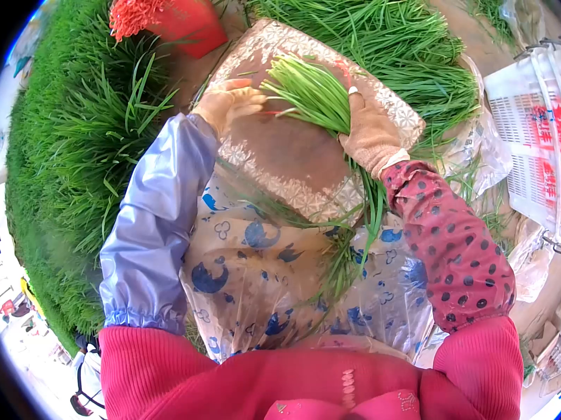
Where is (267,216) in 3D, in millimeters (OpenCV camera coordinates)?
(-30, 14, 484)

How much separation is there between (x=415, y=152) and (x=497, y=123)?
1.374 ft

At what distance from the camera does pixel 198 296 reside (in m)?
0.27

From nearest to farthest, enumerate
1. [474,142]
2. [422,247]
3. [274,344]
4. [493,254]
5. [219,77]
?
[493,254] < [422,247] < [274,344] < [219,77] < [474,142]

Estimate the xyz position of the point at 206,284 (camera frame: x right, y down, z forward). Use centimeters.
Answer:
(-10.1, 10.0, 26.8)

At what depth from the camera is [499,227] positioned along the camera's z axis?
22.40 inches

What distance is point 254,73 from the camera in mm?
374

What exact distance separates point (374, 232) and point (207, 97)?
0.37m

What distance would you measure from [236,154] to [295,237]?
0.21 metres

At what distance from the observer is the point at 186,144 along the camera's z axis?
10.02 inches

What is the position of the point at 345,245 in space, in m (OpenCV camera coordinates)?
(0.131, 0.073, 0.417)

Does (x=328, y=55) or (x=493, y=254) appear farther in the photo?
(x=328, y=55)

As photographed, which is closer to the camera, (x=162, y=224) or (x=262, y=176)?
(x=162, y=224)

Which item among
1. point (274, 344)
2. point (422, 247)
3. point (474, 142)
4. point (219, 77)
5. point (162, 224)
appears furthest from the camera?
point (474, 142)

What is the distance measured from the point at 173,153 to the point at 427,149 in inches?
28.16

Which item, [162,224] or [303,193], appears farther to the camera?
[303,193]

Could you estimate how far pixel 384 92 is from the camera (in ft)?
1.12

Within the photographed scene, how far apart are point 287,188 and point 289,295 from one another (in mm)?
205

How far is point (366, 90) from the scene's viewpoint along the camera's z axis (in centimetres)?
34.7

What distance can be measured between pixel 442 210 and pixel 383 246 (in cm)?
13.2

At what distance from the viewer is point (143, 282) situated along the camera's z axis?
17.4cm

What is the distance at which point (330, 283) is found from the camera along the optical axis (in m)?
0.42

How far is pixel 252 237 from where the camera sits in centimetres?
29.9
